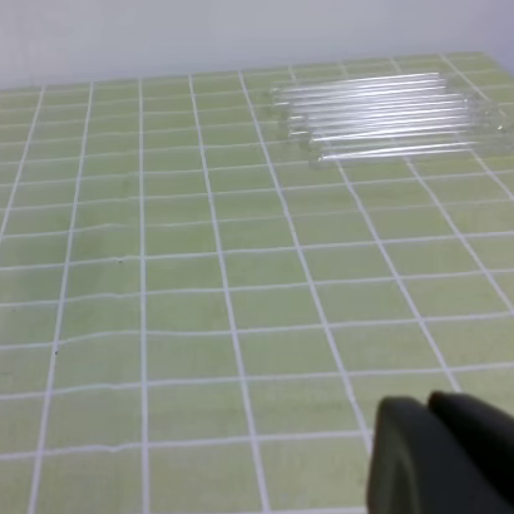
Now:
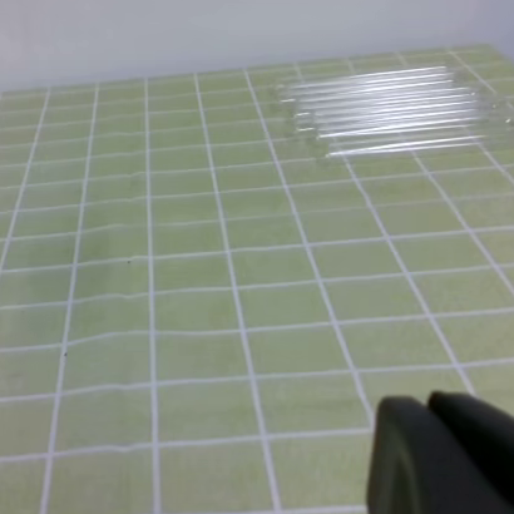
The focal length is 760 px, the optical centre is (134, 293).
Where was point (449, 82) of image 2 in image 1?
[441, 88]
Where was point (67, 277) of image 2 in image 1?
[58, 276]
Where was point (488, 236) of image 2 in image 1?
[478, 241]
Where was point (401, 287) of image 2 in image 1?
[392, 291]
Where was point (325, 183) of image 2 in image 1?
[317, 186]
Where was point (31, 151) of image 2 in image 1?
[25, 149]
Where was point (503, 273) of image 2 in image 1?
[493, 279]
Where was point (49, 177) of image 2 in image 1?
[42, 175]
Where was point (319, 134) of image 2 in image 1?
[312, 138]
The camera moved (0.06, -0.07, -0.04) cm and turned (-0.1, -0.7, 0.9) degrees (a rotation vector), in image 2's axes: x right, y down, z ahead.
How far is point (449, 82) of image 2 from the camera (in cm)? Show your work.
Match in image 1: (441, 88)
Lens distortion: small
Without the rotation = (441, 88) rotated by (0.1, 0.7, -0.9) degrees = (449, 81)
Disparity in y = 81 − 82 = -1 px, too small to triangulate
Depth by eye ≈ 64.8 cm
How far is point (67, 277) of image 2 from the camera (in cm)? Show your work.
Match in image 1: (58, 276)
Lens distortion: small
Without the rotation = (58, 276) rotated by (0.1, 0.7, -0.9) degrees = (67, 276)
Disparity in y = 276 − 277 = -1 px, too small to triangulate
Depth by eye ≈ 45.3 cm
